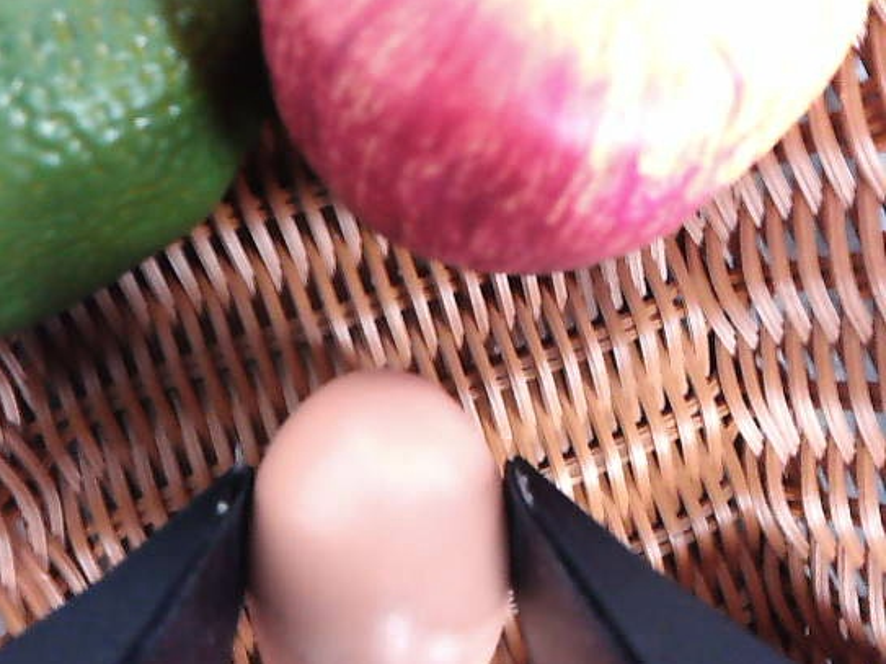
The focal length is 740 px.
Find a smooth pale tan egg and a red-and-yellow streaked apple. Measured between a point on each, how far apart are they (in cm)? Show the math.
Smooth pale tan egg: at (379, 544), depth: about 10.7 cm
Red-and-yellow streaked apple: at (560, 80), depth: about 6.9 cm
Gap in the image plane: about 5.8 cm
Depth gap = 10.7 - 6.9 = 3.8 cm
Distance = sqrt(gap in the image plane^2 + depth gap^2) = sqrt(5.8^2 + 3.8^2) = 6.9 cm
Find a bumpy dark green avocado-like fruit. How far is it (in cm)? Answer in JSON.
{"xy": [7, 113], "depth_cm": 8.6}
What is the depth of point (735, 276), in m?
0.136
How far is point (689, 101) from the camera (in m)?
0.072
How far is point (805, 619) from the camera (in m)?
0.146
